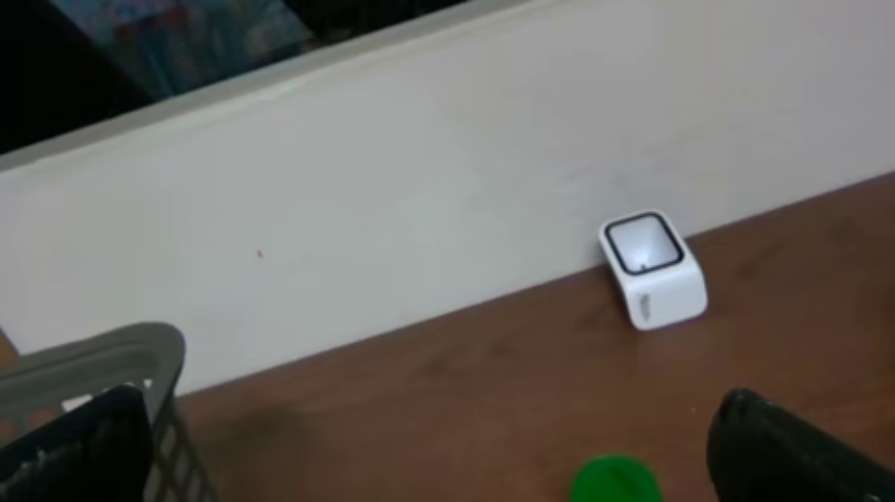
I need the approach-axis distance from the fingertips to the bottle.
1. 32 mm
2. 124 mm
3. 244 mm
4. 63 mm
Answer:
3
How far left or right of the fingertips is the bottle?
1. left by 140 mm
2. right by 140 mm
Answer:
2
